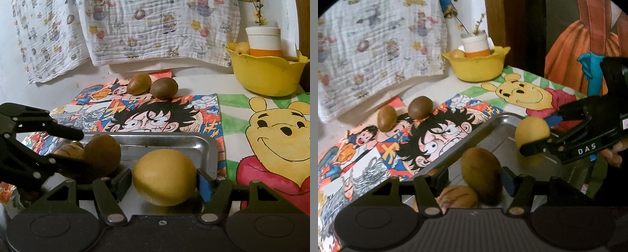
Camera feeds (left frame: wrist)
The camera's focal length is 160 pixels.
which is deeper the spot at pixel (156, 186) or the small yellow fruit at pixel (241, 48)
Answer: The small yellow fruit at pixel (241, 48).
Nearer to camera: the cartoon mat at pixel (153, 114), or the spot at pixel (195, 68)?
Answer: The cartoon mat at pixel (153, 114).
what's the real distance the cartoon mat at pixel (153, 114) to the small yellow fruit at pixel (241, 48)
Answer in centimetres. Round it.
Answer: 26 centimetres.
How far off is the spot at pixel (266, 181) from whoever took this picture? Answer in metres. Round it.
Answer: 0.14 metres.
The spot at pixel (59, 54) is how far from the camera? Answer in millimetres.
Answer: 531 millimetres.
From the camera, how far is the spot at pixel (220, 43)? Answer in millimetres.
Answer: 367 millimetres.
